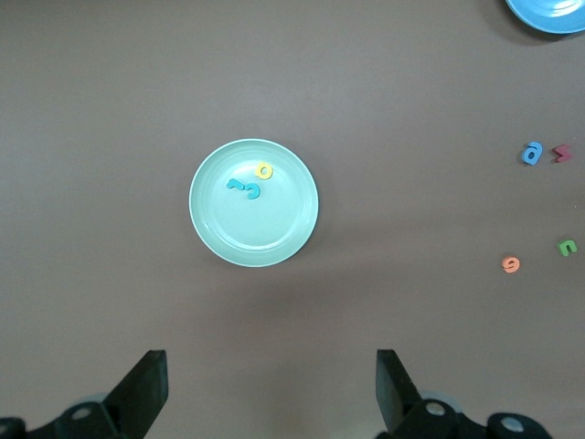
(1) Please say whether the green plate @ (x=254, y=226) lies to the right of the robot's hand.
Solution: no
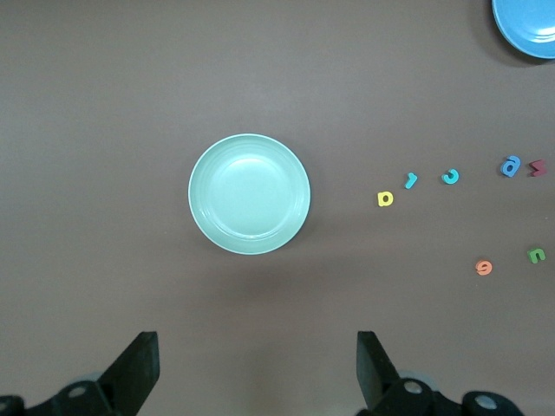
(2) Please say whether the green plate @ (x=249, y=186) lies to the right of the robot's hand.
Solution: no
